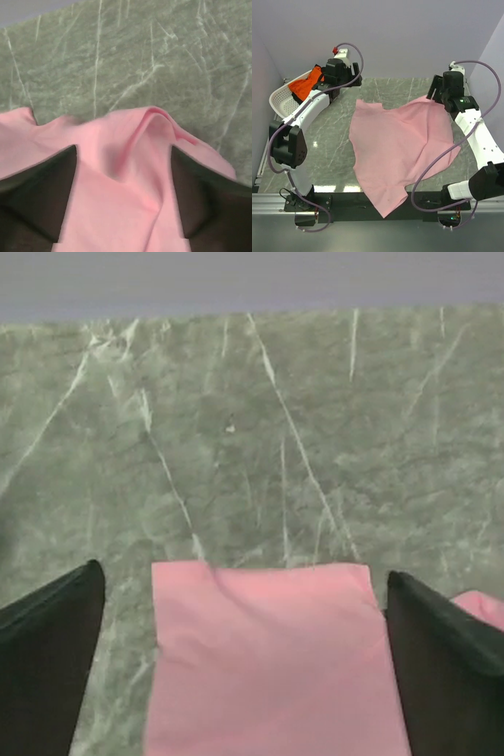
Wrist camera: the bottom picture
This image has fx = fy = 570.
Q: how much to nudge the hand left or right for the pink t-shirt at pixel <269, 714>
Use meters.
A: Should be 0.008 m to the right.
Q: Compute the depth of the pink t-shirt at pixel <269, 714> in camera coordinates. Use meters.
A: Somewhere near 0.364 m.
